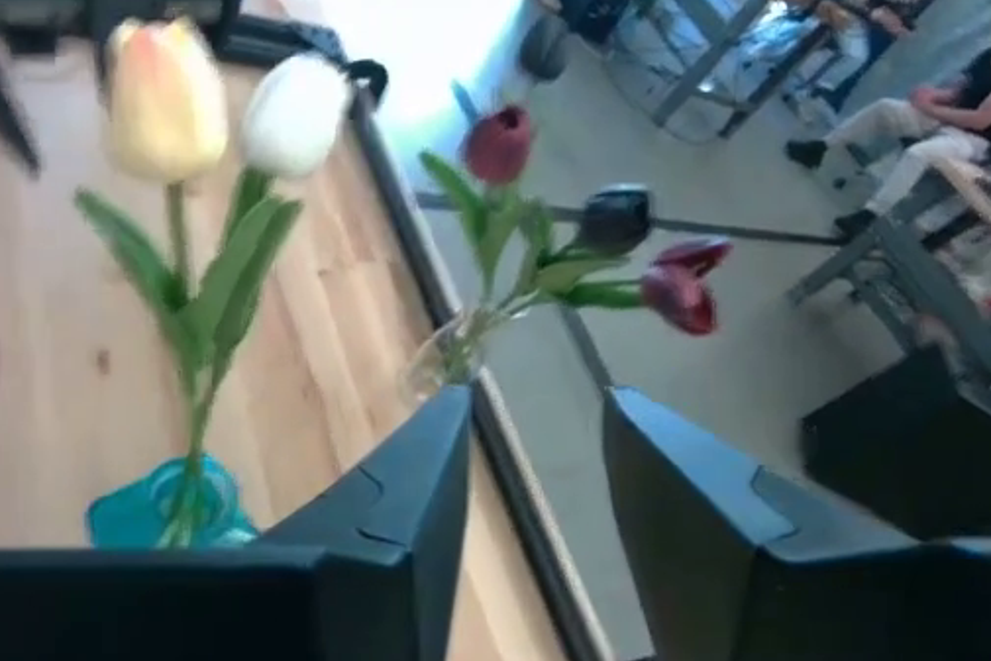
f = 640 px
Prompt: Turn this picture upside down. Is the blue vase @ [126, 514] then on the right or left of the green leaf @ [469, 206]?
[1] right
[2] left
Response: [1] right

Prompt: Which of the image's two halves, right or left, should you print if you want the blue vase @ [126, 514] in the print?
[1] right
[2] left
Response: [2] left

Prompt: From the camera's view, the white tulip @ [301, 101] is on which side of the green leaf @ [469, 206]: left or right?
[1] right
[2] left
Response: [2] left

